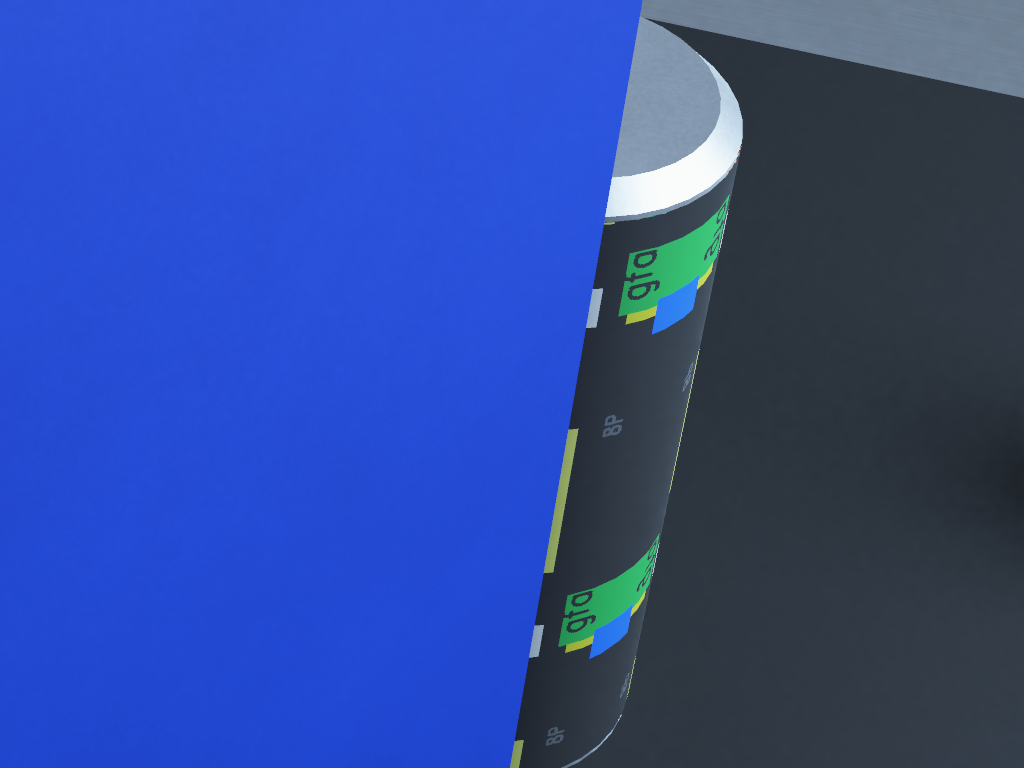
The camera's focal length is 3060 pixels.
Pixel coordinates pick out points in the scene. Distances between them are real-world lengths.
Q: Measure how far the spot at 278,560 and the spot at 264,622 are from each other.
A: About 1.0 centimeters.
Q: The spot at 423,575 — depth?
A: Depth: 41.1 centimeters.
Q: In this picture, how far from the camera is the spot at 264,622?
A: Estimated at 38.4 centimeters.
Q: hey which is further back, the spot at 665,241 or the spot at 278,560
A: I'd go with the spot at 665,241.
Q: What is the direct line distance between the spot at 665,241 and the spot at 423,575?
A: Roughly 7.2 centimeters in a straight line.
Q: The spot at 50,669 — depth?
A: The camera is 35.2 centimeters from the spot at 50,669.
